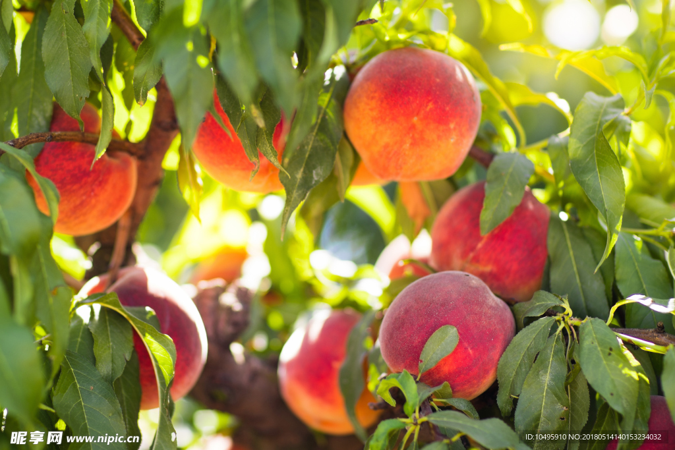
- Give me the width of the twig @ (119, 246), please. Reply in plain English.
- The estimated width of the twig @ (119, 246) is 0.8 cm.
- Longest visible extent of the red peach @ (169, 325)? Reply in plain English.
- The longest side of the red peach @ (169, 325) is approximately 7.4 cm.
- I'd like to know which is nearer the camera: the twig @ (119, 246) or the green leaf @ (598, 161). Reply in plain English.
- Out of the twig @ (119, 246) and the green leaf @ (598, 161), closest to the camera is the green leaf.
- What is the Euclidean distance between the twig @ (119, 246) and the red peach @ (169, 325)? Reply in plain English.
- The actual distance between the twig @ (119, 246) and the red peach @ (169, 325) is close to 9.3 cm.
